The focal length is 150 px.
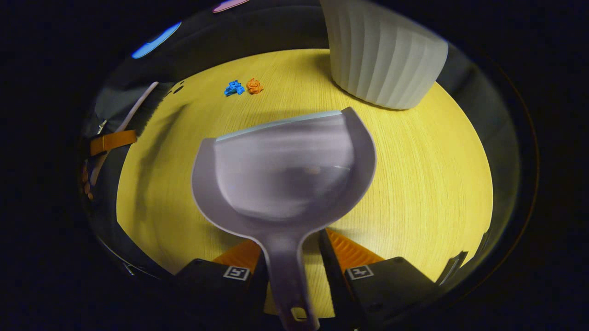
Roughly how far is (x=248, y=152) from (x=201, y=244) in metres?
0.16

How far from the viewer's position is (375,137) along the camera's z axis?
0.17 metres

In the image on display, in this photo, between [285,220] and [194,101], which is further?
[194,101]

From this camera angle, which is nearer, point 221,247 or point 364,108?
point 221,247

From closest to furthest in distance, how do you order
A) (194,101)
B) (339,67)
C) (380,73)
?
(380,73) < (339,67) < (194,101)

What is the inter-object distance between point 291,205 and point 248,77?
12.86 inches

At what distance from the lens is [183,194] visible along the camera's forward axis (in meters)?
0.18

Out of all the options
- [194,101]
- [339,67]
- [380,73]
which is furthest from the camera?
[194,101]

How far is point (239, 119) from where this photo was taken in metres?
0.21

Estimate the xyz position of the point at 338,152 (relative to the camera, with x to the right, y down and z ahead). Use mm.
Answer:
(50, -21, 164)

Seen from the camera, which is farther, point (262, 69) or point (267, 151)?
point (262, 69)

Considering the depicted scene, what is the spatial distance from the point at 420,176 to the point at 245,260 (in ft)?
0.73

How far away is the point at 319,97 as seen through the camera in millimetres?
213

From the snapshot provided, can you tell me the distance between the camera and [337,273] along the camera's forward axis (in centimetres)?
7.0

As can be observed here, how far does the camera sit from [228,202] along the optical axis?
0.520ft

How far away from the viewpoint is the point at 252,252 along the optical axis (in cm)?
9.8

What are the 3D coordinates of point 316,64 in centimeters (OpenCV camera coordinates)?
(5.1, -28.3, 26.3)

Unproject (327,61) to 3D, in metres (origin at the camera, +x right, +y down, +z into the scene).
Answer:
(0.080, -0.305, 0.267)

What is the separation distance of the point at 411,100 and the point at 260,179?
0.837 ft

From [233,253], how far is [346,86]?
0.932ft

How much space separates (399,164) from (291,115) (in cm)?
16.8

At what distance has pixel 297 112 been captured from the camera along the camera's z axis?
0.671 feet

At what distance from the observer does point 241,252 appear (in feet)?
0.32
